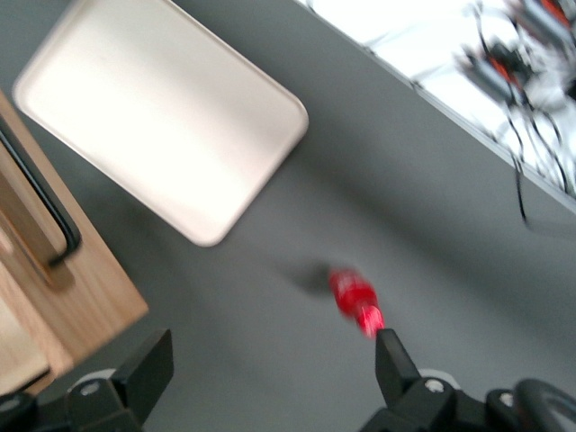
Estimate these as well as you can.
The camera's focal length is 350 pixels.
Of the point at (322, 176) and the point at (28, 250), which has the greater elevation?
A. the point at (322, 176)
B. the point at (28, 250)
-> B
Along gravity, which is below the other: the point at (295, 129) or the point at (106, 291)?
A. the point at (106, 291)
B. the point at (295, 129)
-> B
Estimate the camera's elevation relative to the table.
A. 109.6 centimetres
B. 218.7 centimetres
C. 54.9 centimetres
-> C
